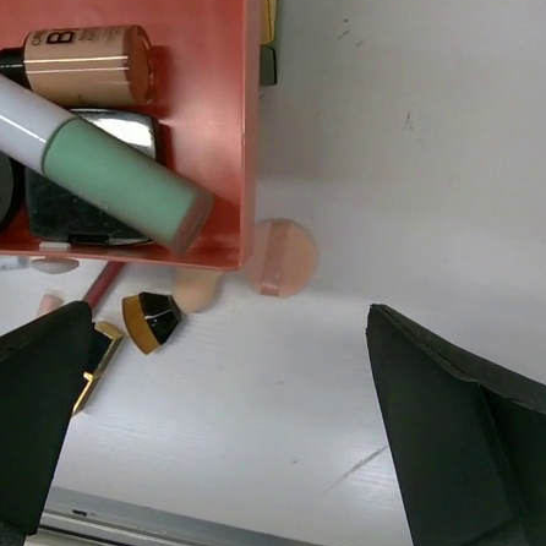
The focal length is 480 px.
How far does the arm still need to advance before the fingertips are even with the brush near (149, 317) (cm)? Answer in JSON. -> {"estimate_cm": 11.4}
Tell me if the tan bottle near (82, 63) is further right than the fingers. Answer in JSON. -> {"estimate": false}
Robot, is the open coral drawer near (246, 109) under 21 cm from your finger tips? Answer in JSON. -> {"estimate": true}
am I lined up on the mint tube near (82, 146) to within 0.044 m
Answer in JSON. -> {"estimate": false}
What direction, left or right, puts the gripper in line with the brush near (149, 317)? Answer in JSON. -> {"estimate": "left"}
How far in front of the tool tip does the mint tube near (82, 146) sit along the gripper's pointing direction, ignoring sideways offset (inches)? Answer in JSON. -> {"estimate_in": 3.3}
